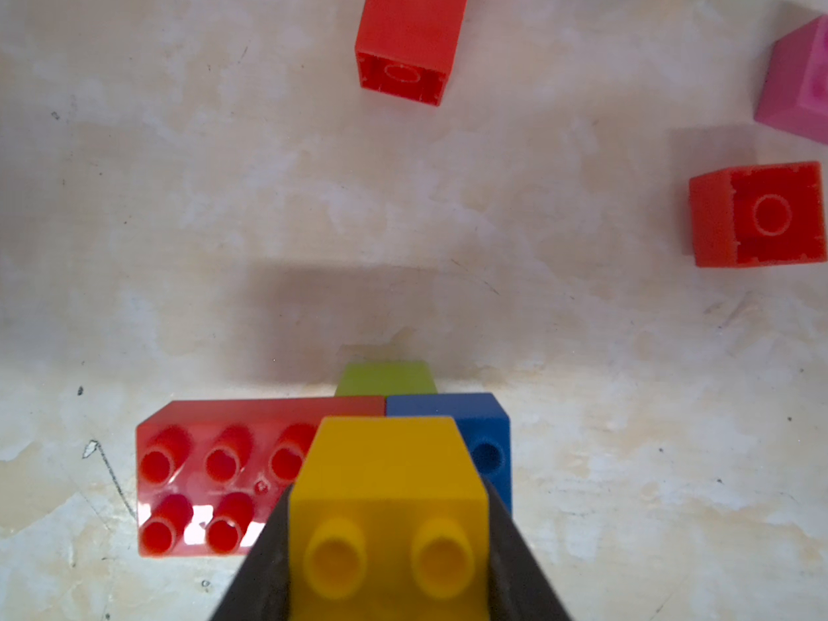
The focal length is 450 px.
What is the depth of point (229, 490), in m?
0.114
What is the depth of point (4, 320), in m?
0.173
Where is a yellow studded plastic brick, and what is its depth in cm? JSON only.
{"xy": [390, 503], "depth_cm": 7.2}
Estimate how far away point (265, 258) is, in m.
0.173
